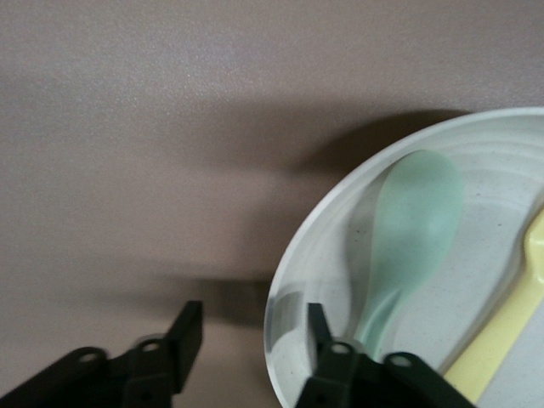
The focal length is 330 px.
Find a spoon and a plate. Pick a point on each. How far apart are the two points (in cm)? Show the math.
Spoon: at (420, 199), depth ~ 14.4 cm
Plate: at (495, 146), depth ~ 14.5 cm
Offset in the image plane ~ 4.2 cm
Depth offset = 14.5 - 14.4 = 0.1 cm
Straight-line distance = sqrt(offset in the image plane**2 + depth offset**2) = sqrt(4.2**2 + 0.1**2) = 4.2 cm
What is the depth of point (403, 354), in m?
0.109
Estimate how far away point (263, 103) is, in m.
0.143
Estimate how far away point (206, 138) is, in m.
0.147
